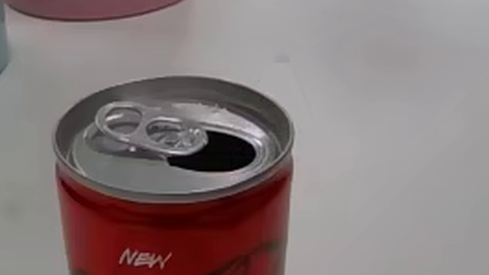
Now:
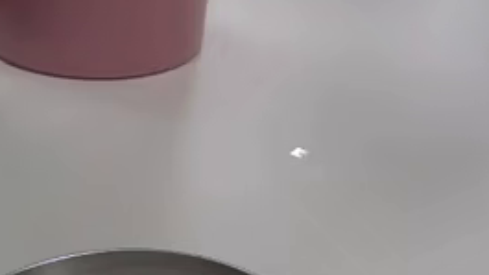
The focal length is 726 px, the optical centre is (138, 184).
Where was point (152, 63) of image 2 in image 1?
[151, 2]
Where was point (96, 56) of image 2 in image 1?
[102, 0]
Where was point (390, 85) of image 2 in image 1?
[365, 1]
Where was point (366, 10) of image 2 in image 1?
out of view
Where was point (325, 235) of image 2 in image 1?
[300, 116]
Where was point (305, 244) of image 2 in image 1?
hidden
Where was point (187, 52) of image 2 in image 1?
out of view
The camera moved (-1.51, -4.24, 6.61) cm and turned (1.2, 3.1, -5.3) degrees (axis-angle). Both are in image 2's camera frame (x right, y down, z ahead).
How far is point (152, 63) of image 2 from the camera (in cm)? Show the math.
Match in image 1: (151, 2)
Lens distortion: small
Without the rotation = (151, 2) rotated by (-1.2, -3.1, 5.3) degrees = (128, 18)
Disparity in y = 18 - 63 = -45 px
Pixels from centre = 18 - 184 = -166 px
Depth = (focal length * move down - pixels from centre * move ahead) / disparity = (726 * (-4.24) - (-166) * 6.61) / (-45) = (-3078.24 - (-1097.26)) / (-45) = -1980.98 / (-45) = 44.0 cm
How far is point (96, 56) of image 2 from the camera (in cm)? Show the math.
Match in image 1: (102, 0)
Lens distortion: small
Without the rotation = (102, 0) rotated by (-1.2, -3.1, 5.3) degrees = (79, 11)
Disparity in y = 11 - 56 = -45 px
Pixels from centre = 11 - 184 = -173 px
Depth = (focal length * move down - pixels from centre * move ahead) / disparity = (726 * (-4.24) - (-173) * 6.61) / (-45) = (-3078.24 - (-1143.53)) / (-45) = -1934.71 / (-45) = 43.0 cm
